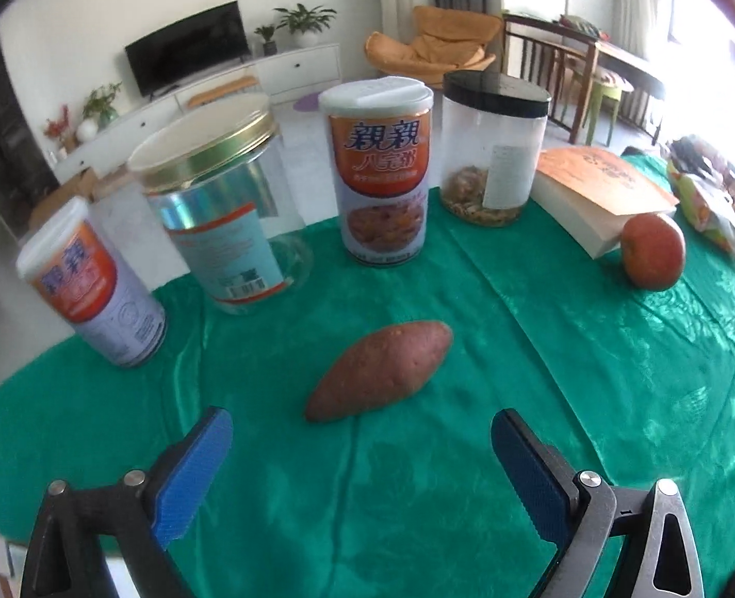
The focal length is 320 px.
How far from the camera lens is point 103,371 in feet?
0.625

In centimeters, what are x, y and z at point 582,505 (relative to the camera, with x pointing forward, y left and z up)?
(5.4, -5.6, -5.1)

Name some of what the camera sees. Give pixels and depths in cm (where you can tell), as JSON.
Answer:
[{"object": "apple", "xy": [653, 252]}, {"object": "book", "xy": [602, 195], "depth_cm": 22.4}, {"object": "gold-lidded jar", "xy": [220, 205], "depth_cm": 14.7}, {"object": "black-lidded jar", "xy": [491, 148], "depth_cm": 20.4}, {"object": "sweet potato", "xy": [380, 371], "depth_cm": 14.9}]

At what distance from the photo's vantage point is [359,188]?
18.2cm

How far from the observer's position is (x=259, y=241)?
17.7 centimetres

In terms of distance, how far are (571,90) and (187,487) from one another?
7.137ft

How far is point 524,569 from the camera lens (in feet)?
0.342

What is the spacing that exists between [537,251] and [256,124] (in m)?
0.224

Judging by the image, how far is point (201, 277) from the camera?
186 mm

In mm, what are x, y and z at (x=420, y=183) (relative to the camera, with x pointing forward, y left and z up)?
(186, -32, 72)

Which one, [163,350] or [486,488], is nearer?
[486,488]

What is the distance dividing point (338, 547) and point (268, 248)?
0.564 ft

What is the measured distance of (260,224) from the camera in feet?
0.558

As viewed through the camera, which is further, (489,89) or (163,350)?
(163,350)

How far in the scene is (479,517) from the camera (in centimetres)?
12.7

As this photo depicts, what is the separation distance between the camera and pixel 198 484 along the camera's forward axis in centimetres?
7.8

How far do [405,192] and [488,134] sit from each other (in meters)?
0.086
